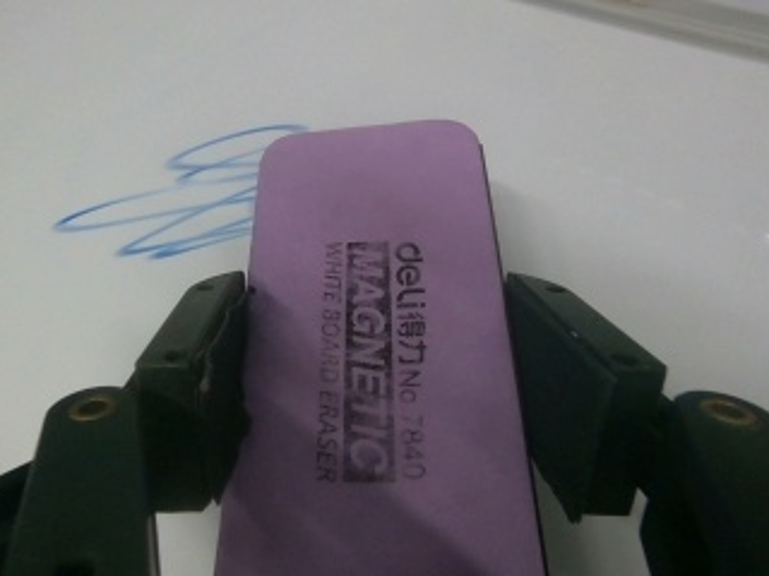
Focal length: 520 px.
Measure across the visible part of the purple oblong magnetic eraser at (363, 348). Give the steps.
Real size ≈ 4.2 cm
Edge pixels: (248, 348), (508, 348)
Apparent size = 508 - 248 = 260 px
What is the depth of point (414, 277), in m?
0.089
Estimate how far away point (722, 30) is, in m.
0.153
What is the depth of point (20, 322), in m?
0.146
